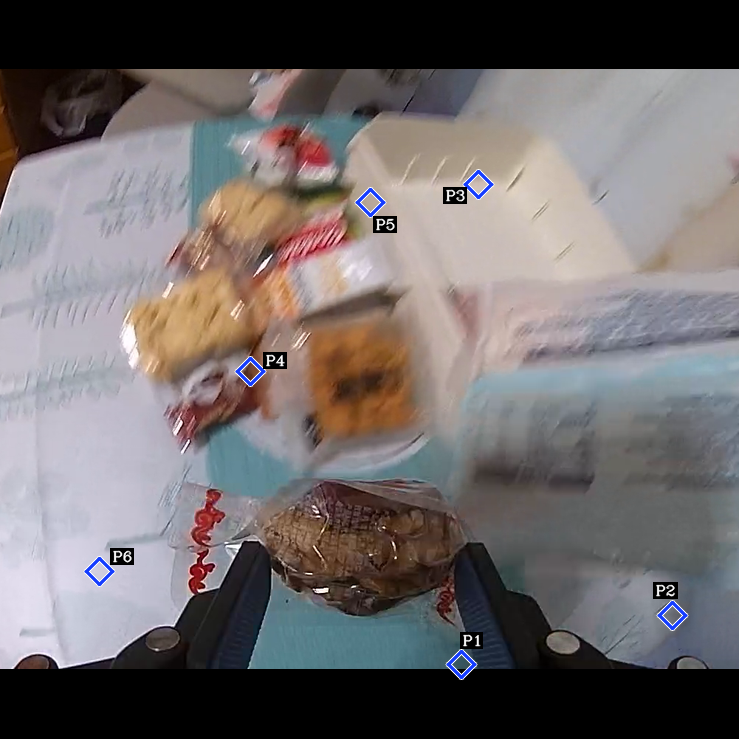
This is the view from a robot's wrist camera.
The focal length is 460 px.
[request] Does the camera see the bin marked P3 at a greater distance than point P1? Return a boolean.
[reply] True
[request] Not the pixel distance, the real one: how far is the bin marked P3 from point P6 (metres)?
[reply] 0.541 m
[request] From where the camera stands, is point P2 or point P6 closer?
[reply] Point P6
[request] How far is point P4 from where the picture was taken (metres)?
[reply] 0.332 m
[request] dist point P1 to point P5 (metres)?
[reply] 0.385 m
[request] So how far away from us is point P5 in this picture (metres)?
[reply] 0.375 m
